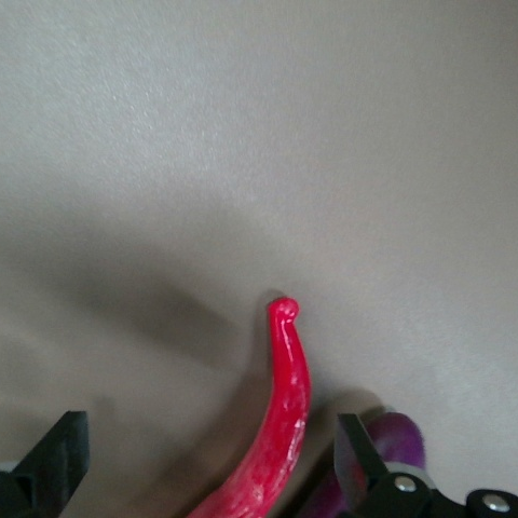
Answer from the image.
Input: If the gripper were to line up with the red chili pepper, would it shift left or right?
Output: Looks like right.
Input: Up or down, going by the wrist camera, to point the end effector at the red chili pepper?
Output: Camera frame says down.
